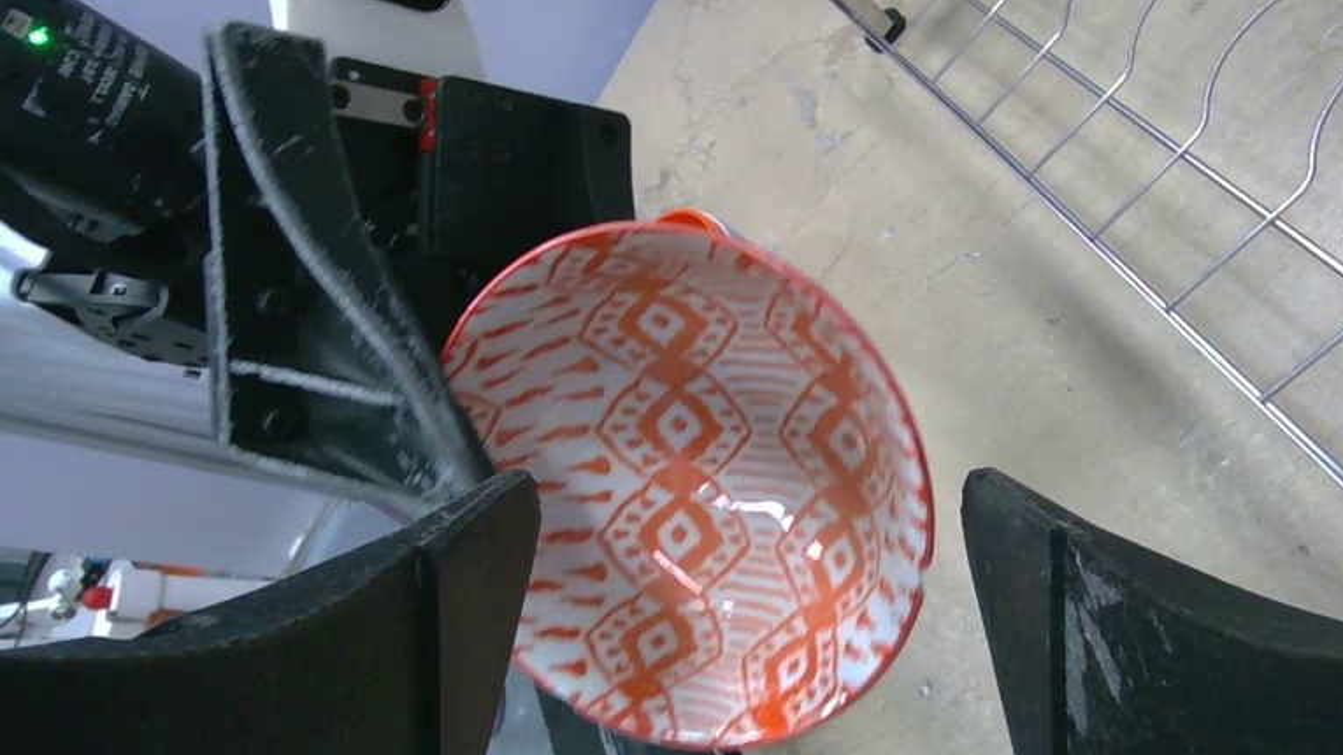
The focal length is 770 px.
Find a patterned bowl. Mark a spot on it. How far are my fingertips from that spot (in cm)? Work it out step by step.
Where the fingertips would meet: pixel (750, 482), depth ≈ 15.0 cm
Patterned bowl: pixel (669, 378), depth ≈ 19.4 cm
Ahead = object depth - fingertip depth = 19.4 - 15.0 = 4.4 cm
Right of the fingertips ≈ -2.1 cm
Down from the fingertips ≈ -2.2 cm
Total distance = sqrt(ahead^2 + right^2 + down^2) = sqrt(4.4^2 + (-2.1)^2 + (-2.2)^2) = 5.3 cm
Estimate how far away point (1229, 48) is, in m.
0.278
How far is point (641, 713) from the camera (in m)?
0.174
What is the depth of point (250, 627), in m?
0.072
